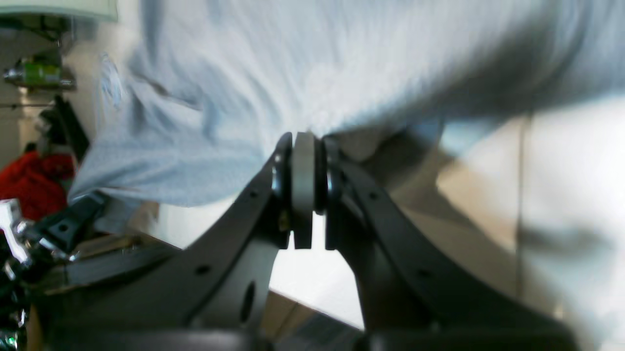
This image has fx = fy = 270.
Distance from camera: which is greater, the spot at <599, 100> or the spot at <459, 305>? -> the spot at <599, 100>
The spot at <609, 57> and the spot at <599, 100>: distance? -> 1.8cm
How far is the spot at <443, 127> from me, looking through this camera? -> 16.6cm
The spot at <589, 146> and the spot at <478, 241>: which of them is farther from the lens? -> the spot at <478, 241>
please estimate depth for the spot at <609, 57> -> 11.4cm
